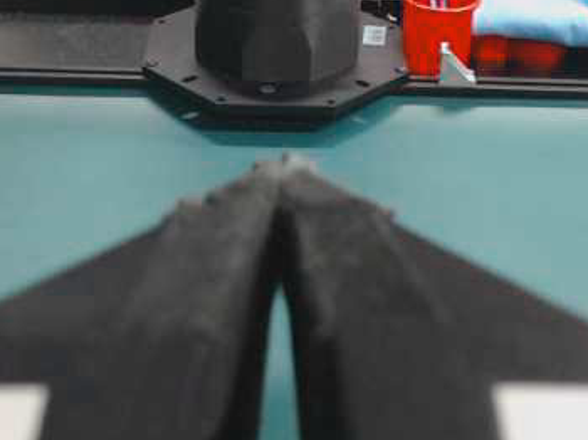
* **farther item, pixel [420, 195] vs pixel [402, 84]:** Pixel [402, 84].
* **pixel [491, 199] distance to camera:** 71.6 cm.
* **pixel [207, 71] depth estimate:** 78.6 cm.
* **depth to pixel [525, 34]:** 86.6 cm.
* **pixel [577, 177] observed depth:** 74.3 cm.
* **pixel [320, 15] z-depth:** 73.4 cm.
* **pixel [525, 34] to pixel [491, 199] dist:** 21.0 cm.
